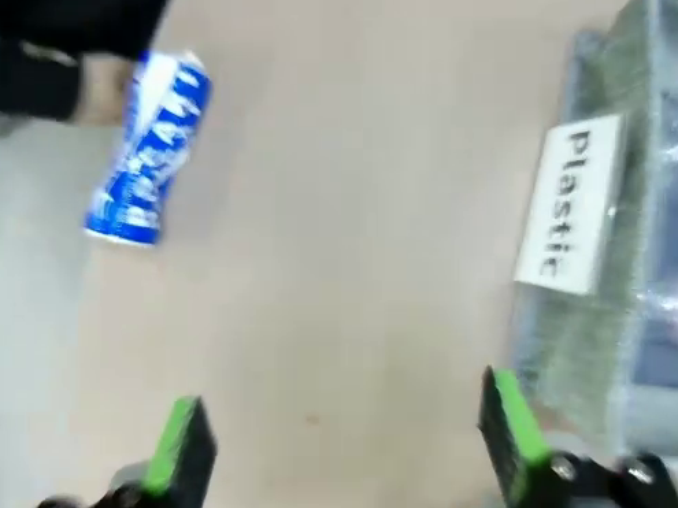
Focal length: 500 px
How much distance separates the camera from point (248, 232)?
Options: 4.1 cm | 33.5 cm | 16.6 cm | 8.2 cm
33.5 cm
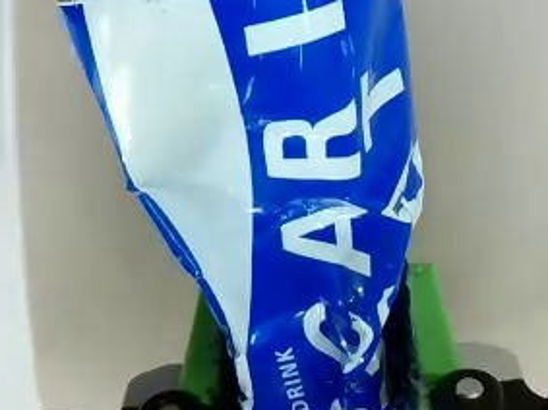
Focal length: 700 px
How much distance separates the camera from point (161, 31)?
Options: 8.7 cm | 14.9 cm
8.7 cm
